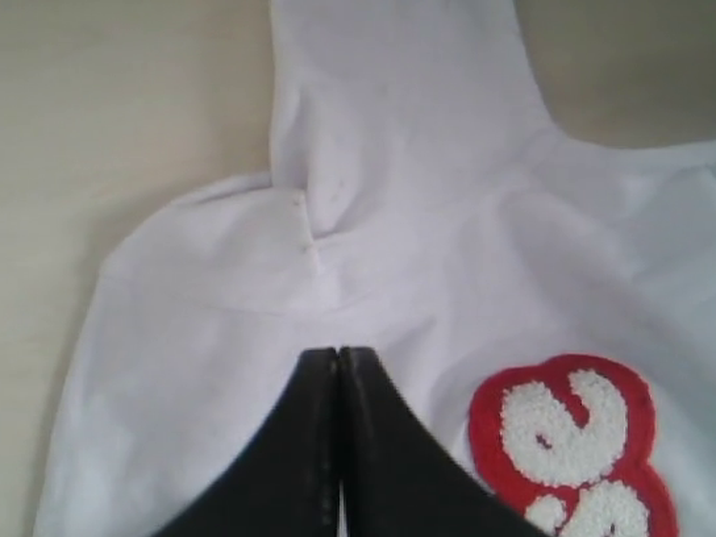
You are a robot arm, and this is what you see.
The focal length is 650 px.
Which is more close to camera, the surface at x=237, y=152 or the surface at x=334, y=444?
The surface at x=334, y=444
More than 500mm between the camera and the surface at x=658, y=367? Return a boolean.
False
Guess how far the surface at x=473, y=387 is from the lens.
263mm
